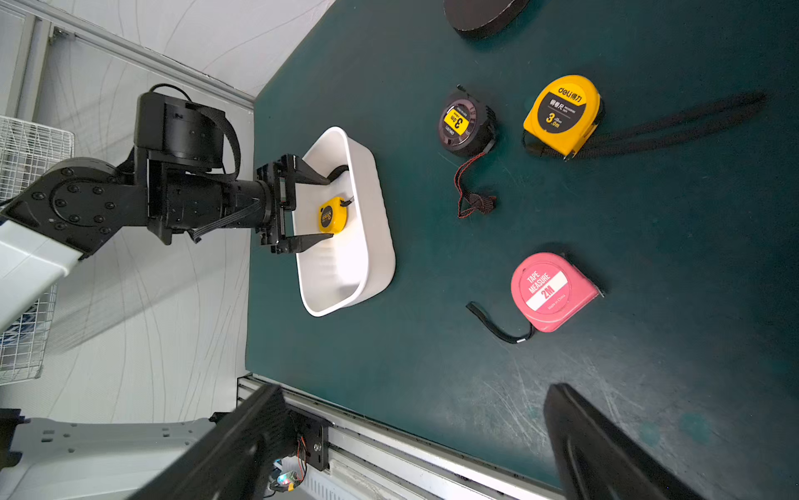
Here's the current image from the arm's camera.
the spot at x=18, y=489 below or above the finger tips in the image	Below
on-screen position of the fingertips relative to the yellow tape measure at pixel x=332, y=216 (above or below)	Below
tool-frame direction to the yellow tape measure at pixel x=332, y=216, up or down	Down
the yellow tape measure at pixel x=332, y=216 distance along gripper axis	36.9 centimeters
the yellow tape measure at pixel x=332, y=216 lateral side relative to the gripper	Left
